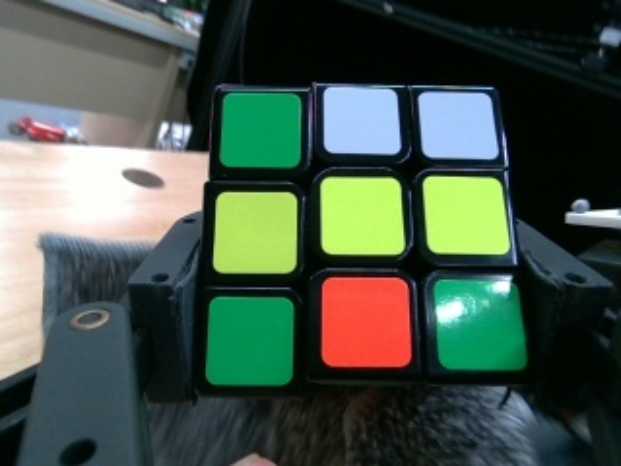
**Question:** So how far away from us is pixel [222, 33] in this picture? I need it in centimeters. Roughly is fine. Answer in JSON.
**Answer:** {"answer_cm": 138}

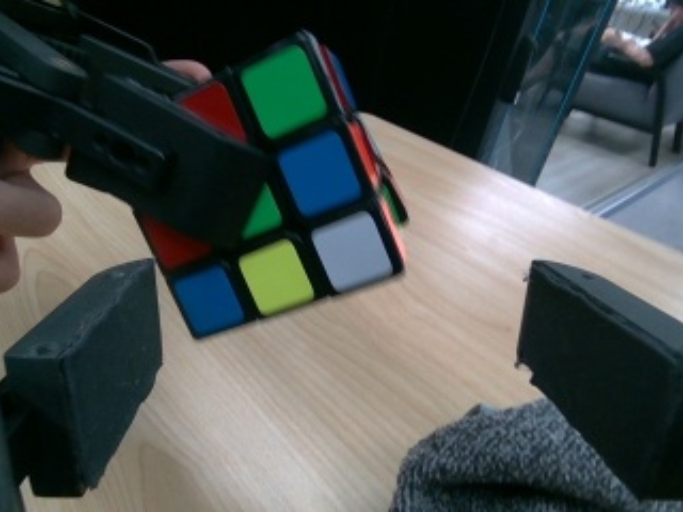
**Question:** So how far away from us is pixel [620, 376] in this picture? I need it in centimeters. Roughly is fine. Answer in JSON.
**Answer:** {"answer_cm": 9}

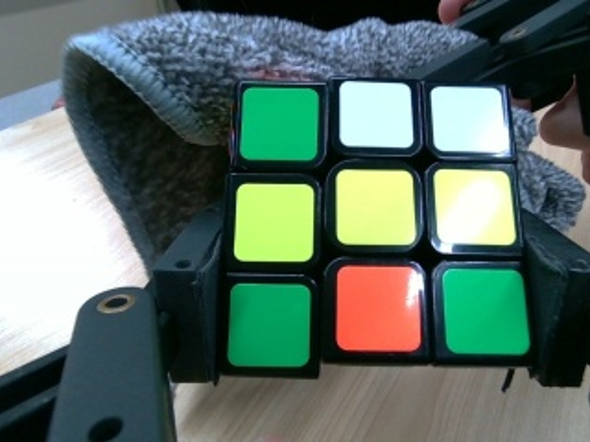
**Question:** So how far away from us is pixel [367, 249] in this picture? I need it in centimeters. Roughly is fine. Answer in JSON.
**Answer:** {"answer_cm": 8}

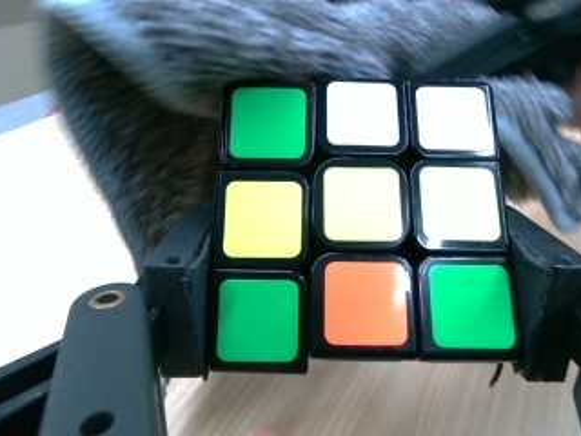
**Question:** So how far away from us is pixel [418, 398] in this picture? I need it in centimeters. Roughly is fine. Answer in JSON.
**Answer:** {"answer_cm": 18}

